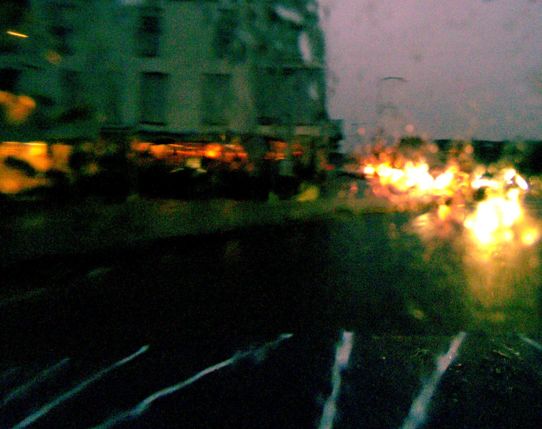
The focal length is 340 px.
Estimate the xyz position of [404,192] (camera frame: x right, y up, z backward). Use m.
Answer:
(7.53, 1.11, -17.97)

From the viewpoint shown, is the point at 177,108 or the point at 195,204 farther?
the point at 177,108

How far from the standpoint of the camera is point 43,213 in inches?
507

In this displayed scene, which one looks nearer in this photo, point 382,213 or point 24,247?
point 24,247

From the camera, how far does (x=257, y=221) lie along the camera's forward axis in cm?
937

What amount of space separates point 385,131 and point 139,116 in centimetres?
1675

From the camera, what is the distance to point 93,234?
8695 mm

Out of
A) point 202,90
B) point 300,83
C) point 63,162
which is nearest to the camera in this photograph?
point 300,83

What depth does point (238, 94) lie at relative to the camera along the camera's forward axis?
16116mm

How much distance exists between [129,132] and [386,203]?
33.4 feet

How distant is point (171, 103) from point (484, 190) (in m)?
15.6

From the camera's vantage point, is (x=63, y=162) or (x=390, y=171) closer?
(x=63, y=162)

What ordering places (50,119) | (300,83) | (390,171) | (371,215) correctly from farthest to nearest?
(390,171), (50,119), (300,83), (371,215)

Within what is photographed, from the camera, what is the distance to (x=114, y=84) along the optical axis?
17.1 meters

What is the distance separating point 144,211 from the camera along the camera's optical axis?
11935 mm

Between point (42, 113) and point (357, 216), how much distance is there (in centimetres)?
1573

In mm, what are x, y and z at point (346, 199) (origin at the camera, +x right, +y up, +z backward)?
(3576, 649, -15369)

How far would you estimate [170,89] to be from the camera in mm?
17505

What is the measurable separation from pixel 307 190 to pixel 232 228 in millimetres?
5408

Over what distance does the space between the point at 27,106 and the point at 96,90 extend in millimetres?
3114

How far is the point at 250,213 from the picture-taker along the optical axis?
34.9ft

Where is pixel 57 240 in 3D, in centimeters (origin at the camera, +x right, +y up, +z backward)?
(-424, -44, -845)

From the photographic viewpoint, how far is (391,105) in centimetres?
2473
